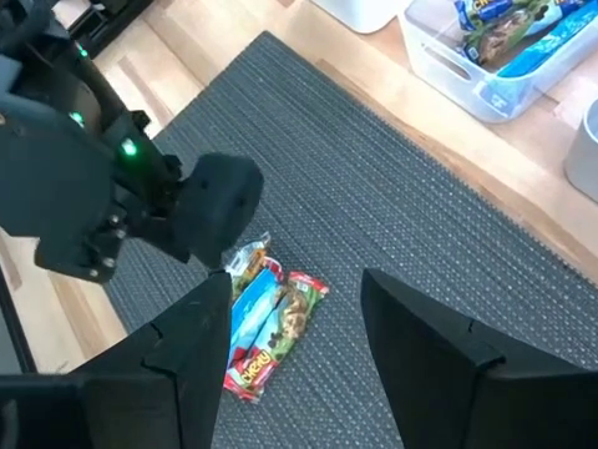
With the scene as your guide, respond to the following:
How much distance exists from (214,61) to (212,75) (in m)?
0.021

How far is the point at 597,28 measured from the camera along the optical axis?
0.354 m

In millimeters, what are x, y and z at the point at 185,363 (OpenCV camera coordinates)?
(-17, 21, 60)

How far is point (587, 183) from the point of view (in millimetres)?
332

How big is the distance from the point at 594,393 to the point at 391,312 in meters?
0.045

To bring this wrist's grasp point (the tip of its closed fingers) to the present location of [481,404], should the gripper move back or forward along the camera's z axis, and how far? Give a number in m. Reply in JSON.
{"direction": "back", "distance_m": 0.048}

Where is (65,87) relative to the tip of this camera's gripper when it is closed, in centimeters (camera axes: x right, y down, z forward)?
(-11.6, -8.5, 7.9)

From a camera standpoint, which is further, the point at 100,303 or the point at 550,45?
the point at 100,303

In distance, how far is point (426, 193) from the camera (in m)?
0.386

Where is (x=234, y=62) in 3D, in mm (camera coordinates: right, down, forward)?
(-82, -205, 505)

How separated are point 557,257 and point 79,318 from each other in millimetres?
488

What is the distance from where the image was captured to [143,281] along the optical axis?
17.56 inches

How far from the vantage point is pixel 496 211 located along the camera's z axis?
365mm

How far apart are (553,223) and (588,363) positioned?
109 millimetres

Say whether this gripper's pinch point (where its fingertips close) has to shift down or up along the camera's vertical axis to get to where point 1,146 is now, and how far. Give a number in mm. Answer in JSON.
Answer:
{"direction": "up", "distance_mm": 50}

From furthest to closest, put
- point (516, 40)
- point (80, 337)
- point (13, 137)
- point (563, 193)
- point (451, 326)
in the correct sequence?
point (80, 337)
point (516, 40)
point (563, 193)
point (13, 137)
point (451, 326)

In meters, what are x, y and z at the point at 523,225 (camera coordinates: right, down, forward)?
(0.189, 0.000, 0.355)

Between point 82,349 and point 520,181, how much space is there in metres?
0.480

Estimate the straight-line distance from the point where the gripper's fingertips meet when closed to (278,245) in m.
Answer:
0.304

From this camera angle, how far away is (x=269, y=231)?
42.0 cm

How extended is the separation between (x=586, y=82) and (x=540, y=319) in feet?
0.706

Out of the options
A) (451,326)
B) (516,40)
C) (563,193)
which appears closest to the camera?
(451,326)

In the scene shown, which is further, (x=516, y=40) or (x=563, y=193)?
(x=516, y=40)

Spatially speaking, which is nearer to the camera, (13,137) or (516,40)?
(13,137)

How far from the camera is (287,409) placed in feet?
1.188

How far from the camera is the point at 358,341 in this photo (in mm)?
363

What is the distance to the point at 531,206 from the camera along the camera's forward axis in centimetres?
35.8
